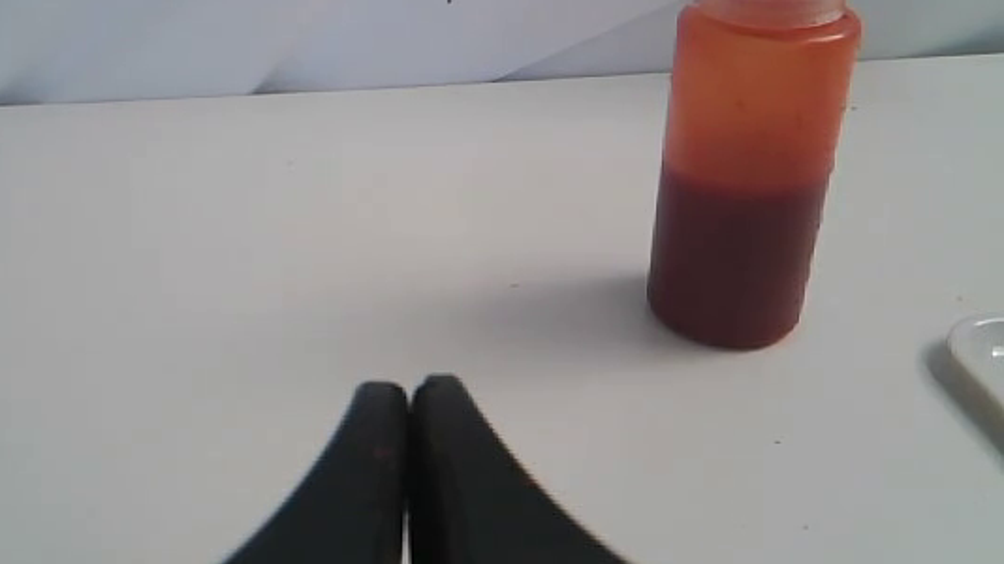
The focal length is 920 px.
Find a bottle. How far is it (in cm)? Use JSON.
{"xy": [751, 130], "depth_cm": 38.0}
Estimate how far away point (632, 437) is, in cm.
38.4
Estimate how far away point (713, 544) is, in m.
0.34
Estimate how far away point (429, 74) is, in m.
0.71
